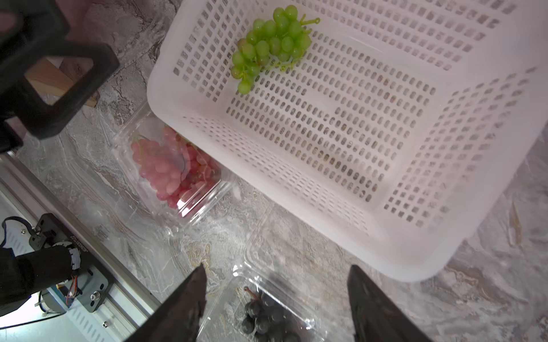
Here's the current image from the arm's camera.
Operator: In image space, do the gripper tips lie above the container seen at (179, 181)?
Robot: No
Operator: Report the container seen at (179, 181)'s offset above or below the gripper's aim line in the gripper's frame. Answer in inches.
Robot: 2.0 inches down
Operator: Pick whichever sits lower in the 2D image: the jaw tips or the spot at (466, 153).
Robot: The jaw tips
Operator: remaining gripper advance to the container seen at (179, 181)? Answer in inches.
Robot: Around 6.8 inches
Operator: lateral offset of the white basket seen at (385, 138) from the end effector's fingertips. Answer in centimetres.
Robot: 15.5 centimetres right
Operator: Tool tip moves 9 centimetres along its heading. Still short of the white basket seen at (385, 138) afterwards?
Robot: Yes
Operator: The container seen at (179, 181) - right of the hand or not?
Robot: No
